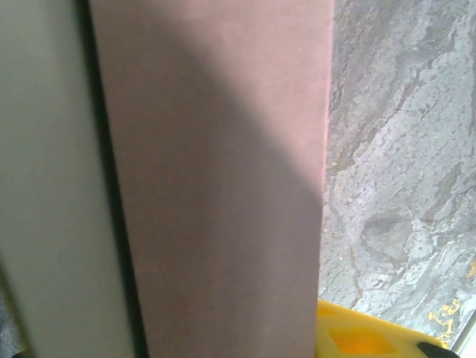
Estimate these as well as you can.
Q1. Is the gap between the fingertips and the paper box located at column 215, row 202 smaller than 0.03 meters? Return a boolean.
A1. False

